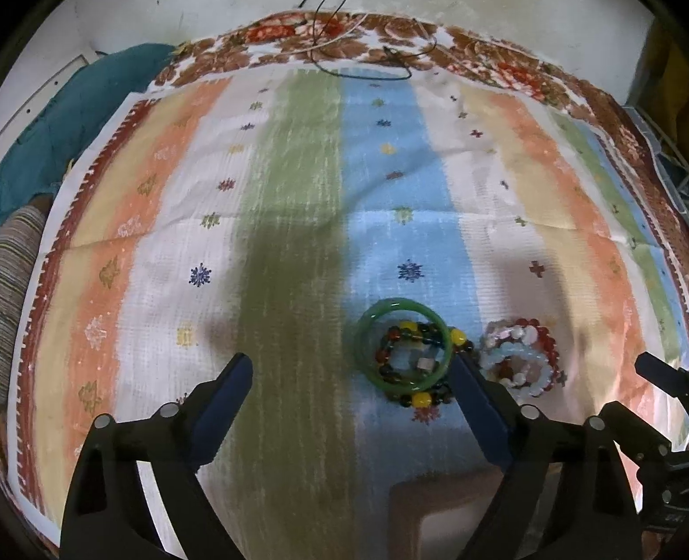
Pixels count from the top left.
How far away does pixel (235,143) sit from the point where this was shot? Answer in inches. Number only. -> 11.8
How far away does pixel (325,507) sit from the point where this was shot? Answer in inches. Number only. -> 5.5
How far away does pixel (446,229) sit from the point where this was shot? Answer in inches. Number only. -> 9.7
